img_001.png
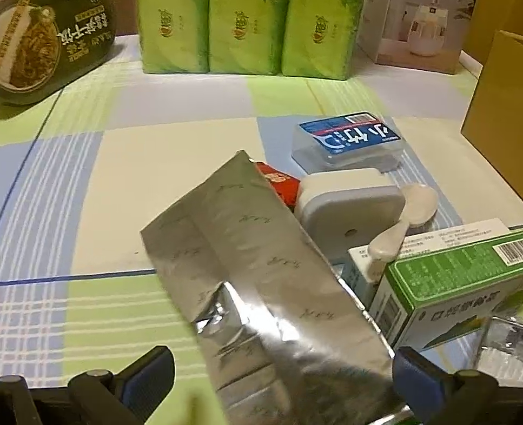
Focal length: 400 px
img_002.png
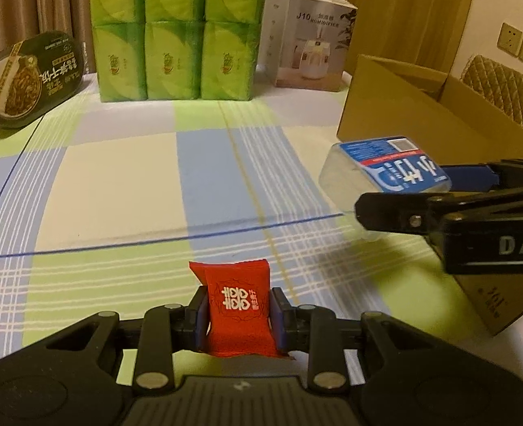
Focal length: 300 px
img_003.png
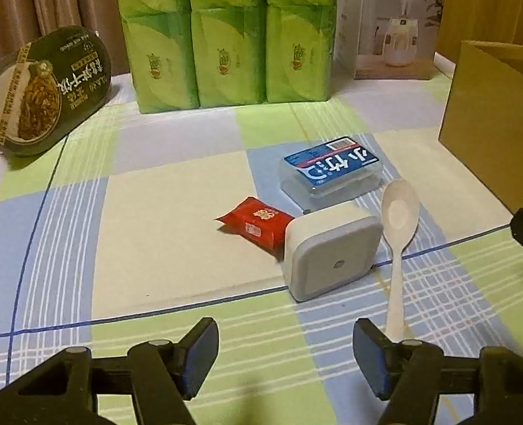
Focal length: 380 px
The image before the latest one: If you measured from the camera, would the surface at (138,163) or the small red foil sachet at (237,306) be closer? The small red foil sachet at (237,306)
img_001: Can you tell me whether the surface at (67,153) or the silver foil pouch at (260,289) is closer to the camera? The silver foil pouch at (260,289)
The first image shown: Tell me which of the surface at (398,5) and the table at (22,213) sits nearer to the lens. The table at (22,213)
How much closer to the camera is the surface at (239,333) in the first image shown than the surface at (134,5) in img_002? 144 mm
